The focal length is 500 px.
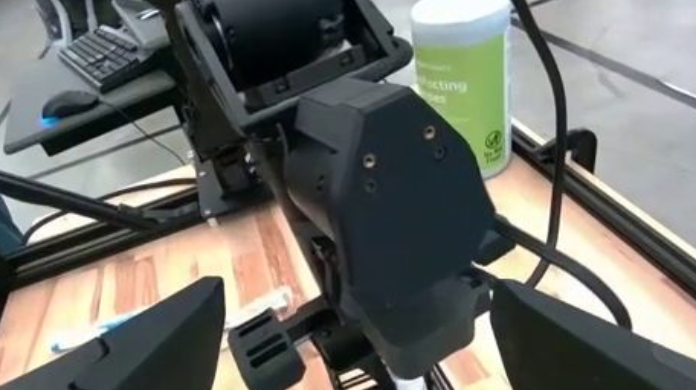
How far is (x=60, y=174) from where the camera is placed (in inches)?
104.51

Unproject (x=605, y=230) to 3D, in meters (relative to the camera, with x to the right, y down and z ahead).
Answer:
(0.271, 0.039, 0.542)

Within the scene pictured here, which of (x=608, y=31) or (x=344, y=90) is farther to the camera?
(x=608, y=31)

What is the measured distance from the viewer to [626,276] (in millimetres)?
491

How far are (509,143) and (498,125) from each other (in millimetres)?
50

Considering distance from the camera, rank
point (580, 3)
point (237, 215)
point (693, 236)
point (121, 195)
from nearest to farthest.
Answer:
point (237, 215) → point (121, 195) → point (693, 236) → point (580, 3)

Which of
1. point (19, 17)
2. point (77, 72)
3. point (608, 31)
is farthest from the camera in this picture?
point (19, 17)

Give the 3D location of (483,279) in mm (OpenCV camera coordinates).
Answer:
(62, 39, 234)

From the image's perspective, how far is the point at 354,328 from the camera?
0.286m

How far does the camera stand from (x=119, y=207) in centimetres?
66.0

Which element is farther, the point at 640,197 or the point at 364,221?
the point at 640,197

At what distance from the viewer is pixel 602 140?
2132mm

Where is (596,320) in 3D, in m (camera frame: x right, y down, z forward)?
(0.042, 0.022, 0.086)

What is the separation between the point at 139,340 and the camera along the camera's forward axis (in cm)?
7.1

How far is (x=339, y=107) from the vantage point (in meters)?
0.174

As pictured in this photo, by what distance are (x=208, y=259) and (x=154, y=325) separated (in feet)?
1.901

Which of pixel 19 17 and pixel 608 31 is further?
pixel 19 17

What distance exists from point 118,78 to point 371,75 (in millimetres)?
964

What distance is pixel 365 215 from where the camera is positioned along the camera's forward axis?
0.170m

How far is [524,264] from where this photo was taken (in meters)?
0.528

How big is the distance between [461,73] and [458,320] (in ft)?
1.280

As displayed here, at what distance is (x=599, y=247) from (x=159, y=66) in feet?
2.901
